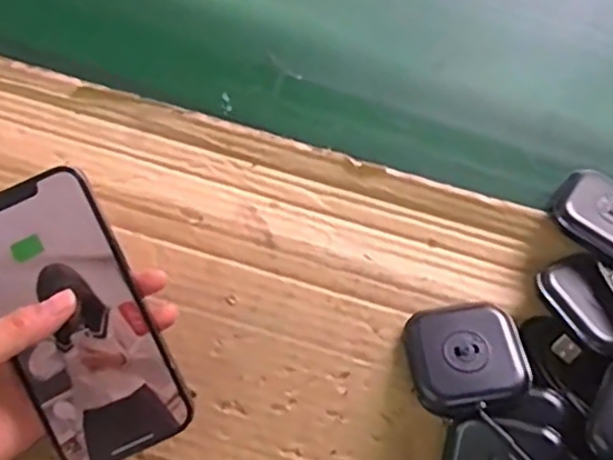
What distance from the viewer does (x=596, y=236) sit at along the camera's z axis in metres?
0.379

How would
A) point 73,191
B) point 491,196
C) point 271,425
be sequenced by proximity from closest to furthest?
point 73,191, point 271,425, point 491,196

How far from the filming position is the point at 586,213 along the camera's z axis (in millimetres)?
382

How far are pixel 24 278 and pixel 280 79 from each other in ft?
0.630

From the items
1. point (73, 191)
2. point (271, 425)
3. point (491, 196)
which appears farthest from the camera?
point (491, 196)

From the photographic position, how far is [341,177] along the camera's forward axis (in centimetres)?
40.3

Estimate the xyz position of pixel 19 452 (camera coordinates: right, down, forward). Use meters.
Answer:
(-0.150, 0.116, 0.349)

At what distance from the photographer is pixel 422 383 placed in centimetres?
35.6

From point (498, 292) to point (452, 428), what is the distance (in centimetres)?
8.5

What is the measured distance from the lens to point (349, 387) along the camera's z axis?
37.1 cm

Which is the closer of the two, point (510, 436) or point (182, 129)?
point (510, 436)

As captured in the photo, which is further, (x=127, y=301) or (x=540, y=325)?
(x=540, y=325)

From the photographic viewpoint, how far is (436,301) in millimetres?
383

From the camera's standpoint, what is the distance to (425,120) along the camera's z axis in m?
0.418

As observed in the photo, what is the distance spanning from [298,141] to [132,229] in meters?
0.112

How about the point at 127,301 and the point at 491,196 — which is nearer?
the point at 127,301

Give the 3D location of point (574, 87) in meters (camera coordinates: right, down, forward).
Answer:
(0.170, -0.091, 0.425)

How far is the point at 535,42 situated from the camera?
435mm

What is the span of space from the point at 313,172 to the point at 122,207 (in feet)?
0.375

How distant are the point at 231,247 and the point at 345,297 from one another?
0.072 meters

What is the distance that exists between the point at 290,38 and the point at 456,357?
0.736ft

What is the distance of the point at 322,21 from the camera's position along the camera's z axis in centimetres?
43.7

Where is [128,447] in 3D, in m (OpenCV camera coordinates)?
(-0.090, 0.110, 0.339)
